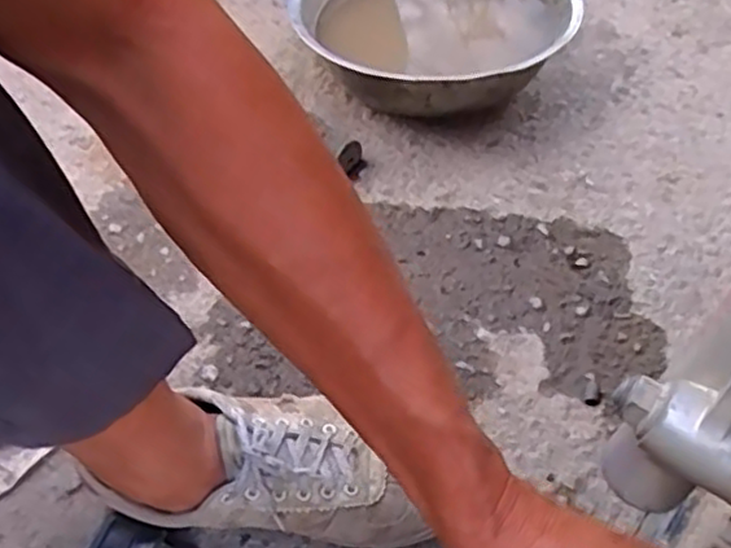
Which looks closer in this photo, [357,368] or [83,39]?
[83,39]

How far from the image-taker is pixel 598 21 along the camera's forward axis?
86.6 centimetres

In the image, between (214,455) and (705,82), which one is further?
(705,82)

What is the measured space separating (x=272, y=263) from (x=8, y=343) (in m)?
0.102

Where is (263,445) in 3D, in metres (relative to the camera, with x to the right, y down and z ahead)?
(-0.066, 0.111, 0.488)

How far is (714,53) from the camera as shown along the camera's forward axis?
2.684ft

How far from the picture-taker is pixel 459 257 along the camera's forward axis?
26.44 inches

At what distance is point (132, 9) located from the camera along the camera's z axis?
283 millimetres

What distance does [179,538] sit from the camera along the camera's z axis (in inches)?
20.56

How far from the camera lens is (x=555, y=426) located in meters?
0.566

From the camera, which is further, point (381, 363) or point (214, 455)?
point (214, 455)

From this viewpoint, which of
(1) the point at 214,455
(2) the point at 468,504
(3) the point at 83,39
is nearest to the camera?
(3) the point at 83,39

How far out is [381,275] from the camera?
0.318 m

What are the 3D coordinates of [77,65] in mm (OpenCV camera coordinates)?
(-106, -77, 288)

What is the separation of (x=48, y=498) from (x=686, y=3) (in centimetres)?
84.9

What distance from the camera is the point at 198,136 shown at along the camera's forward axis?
30.1 centimetres

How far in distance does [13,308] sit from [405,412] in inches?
6.05

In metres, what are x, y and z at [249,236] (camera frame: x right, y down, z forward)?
(-0.047, -0.015, 0.308)

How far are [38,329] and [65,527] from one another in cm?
33.2

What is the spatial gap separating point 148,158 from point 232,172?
1.49 inches

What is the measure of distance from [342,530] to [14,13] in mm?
357

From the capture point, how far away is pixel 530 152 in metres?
0.740

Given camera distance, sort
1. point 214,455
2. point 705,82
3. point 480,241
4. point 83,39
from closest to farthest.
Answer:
point 83,39, point 214,455, point 480,241, point 705,82
